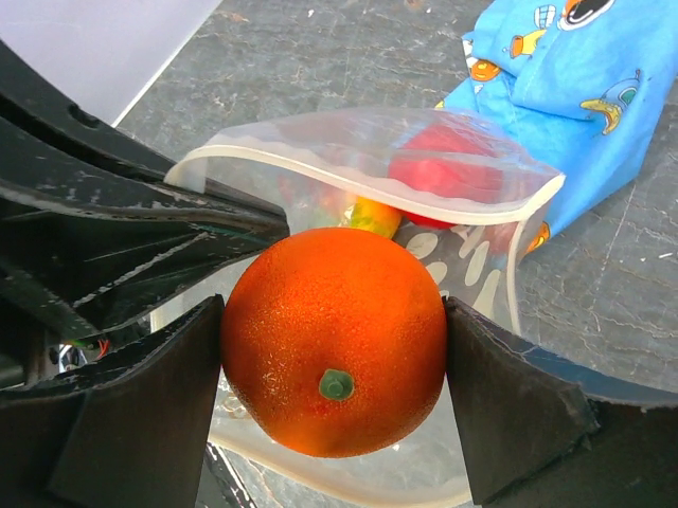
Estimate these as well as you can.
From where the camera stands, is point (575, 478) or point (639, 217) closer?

Point (575, 478)

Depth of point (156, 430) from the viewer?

0.087 m

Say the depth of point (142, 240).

0.135 m

